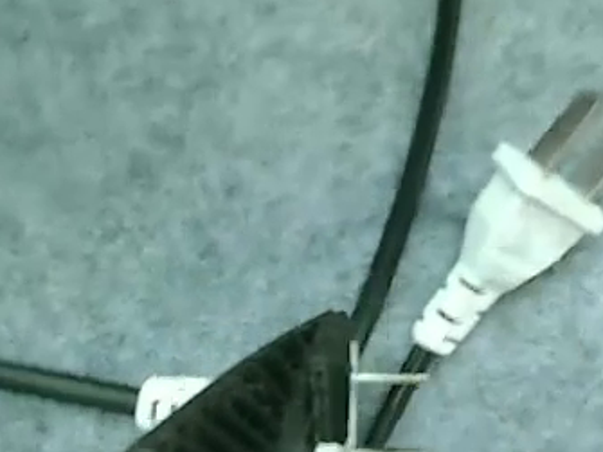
Prompt: quick q: point (524,287) under 8 cm from the cam? Yes or no?
Response: no

Prompt: Need depth of point (0,47) from the camera. Round it.
Response: 16 cm

Prompt: From the camera, how far is point (445,170)? Round it.
Response: 15 cm

